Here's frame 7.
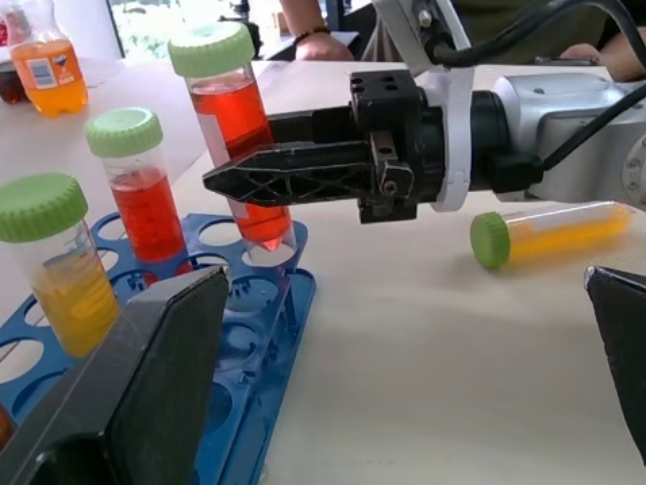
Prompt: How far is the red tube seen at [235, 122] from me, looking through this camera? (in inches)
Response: 9.8 inches.

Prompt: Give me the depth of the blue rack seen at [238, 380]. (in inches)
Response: 9.0 inches.

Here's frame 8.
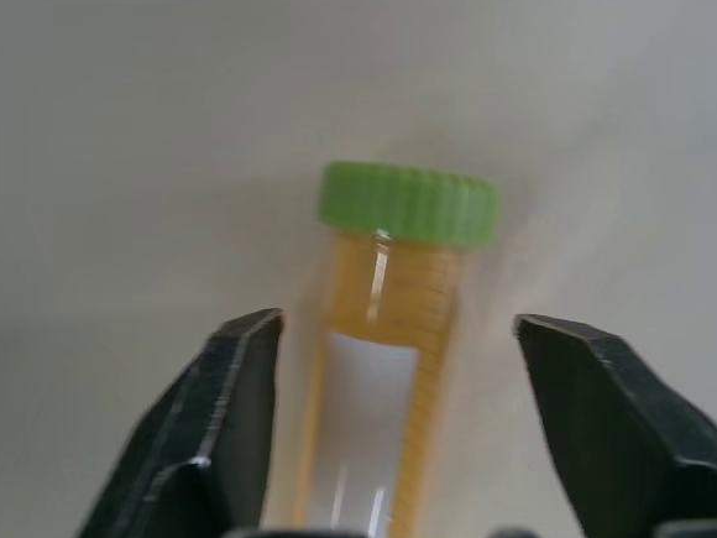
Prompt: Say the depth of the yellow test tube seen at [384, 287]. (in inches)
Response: 3.8 inches.

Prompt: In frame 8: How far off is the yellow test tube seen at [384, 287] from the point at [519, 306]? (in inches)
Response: 1.5 inches.

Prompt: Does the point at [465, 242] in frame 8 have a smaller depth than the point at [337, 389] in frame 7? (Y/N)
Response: Y.

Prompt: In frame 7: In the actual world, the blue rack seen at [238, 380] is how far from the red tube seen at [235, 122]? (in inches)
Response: 4.5 inches.

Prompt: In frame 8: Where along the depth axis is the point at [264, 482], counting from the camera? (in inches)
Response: 3.2 inches.

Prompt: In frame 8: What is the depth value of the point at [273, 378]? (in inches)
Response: 3.9 inches.

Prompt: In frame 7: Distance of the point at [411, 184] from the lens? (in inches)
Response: 9.1 inches.

